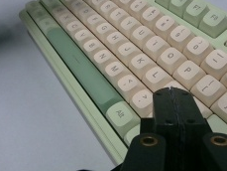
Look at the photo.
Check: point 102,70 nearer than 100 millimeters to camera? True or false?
False
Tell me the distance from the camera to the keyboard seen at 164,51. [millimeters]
163 millimeters
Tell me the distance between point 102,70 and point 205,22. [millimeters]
90 millimeters
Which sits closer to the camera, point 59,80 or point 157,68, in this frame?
Point 157,68
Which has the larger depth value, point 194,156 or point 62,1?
Point 62,1
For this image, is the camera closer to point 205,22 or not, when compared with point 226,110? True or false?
False
